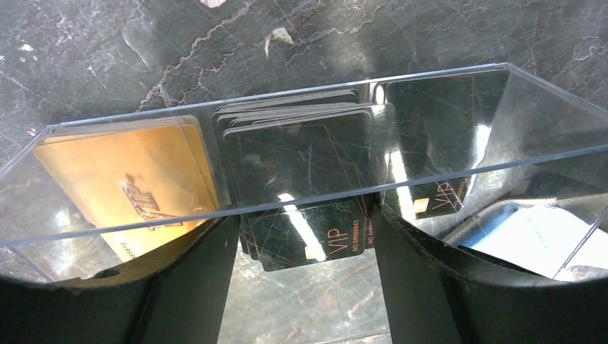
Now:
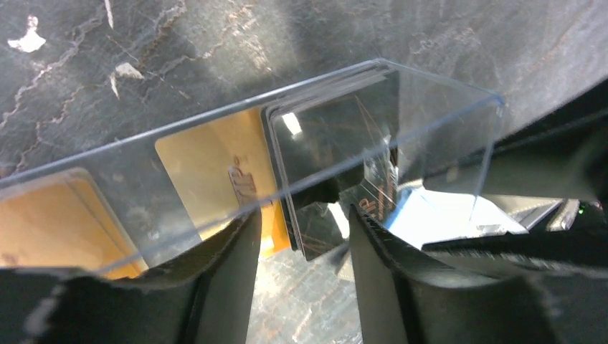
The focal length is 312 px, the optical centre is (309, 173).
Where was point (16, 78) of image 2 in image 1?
[196, 29]
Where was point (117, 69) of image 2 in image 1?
[274, 32]
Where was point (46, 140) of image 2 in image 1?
[203, 85]
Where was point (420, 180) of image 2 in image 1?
[533, 200]
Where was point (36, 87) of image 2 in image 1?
[208, 38]
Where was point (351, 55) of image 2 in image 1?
[500, 52]
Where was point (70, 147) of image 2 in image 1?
[219, 95]
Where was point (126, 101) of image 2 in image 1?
[273, 62]
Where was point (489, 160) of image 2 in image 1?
moved
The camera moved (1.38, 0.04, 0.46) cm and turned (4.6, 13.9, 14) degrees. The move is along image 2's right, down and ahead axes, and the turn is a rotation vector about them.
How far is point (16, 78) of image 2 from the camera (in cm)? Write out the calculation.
Same point in image 1: (196, 29)
Lens distortion: small
Corrected for the turn = (196, 29) rotated by (-4.6, -13.9, -14) degrees = (72, 85)
Disparity in x = 72 − 16 = 56 px
Pixels from centre = 72 − 309 = -237 px
Depth = (focal length × move right − pixels from centre × move ahead) ÷ disparity = (312 × 1.38 − (-237) × 0.46) ÷ 56 = (430.56 − (-109.02)) ÷ 56 = 539.58 ÷ 56 = 9.6 cm
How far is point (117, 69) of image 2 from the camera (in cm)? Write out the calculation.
Same point in image 1: (274, 32)
Lens distortion: small
Corrected for the turn = (274, 32) rotated by (-4.6, -13.9, -14) degrees = (164, 75)
Disparity in x = 164 − 117 = 47 px
Pixels from centre = 164 − 309 = -145 px
Depth = (focal length × move right − pixels from centre × move ahead) ÷ disparity = (312 × 1.38 − (-145) × 0.46) ÷ 47 = (430.56 − (-66.7)) ÷ 47 = 497.26 ÷ 47 = 10.6 cm
